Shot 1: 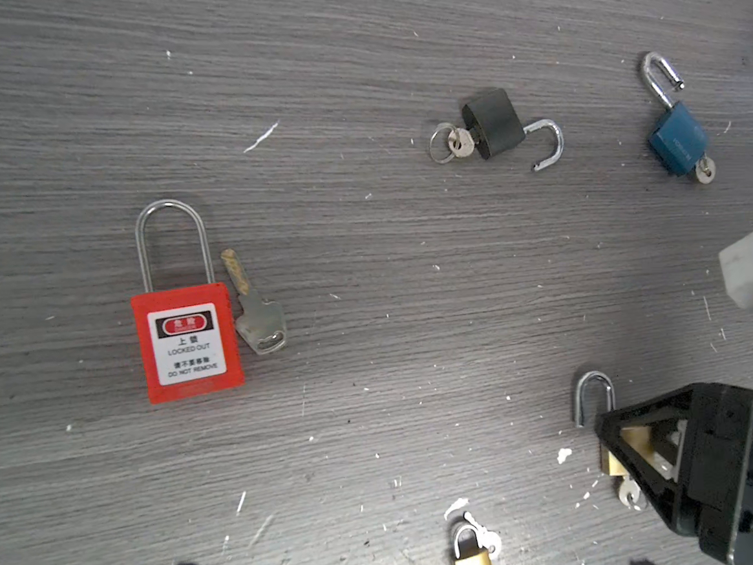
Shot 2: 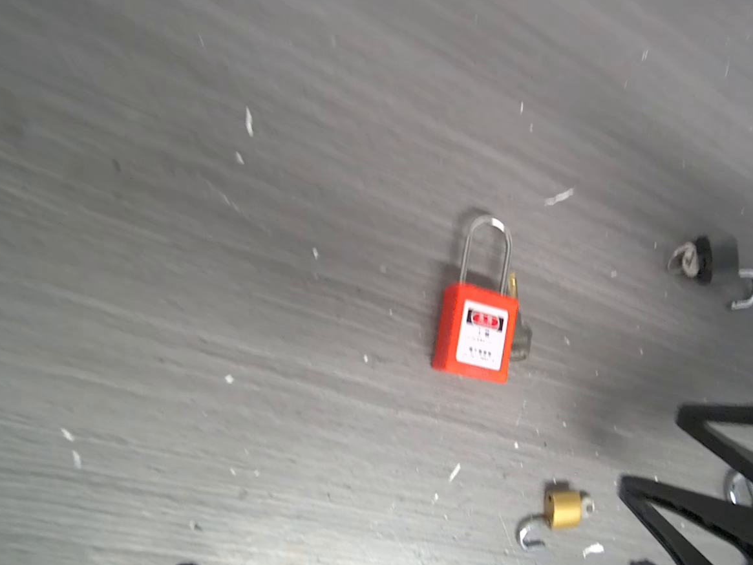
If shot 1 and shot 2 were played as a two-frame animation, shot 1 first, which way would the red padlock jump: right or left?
right
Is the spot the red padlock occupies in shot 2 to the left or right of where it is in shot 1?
right
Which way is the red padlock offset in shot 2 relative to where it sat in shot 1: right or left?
right
